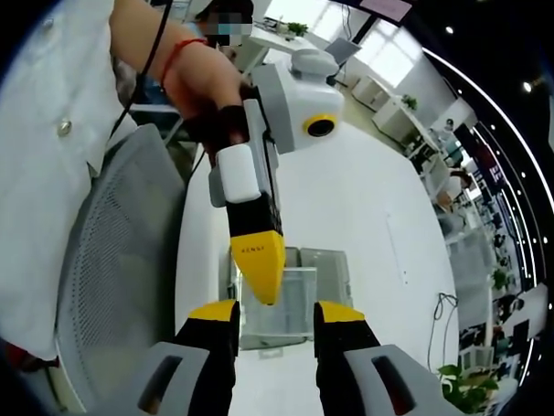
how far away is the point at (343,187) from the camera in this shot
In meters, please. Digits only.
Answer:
0.538
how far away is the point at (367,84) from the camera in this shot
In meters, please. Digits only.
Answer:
3.481
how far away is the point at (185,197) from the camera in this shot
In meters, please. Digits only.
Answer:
0.347
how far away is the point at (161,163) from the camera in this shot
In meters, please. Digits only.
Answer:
0.258
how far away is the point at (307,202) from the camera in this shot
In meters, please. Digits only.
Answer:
0.449
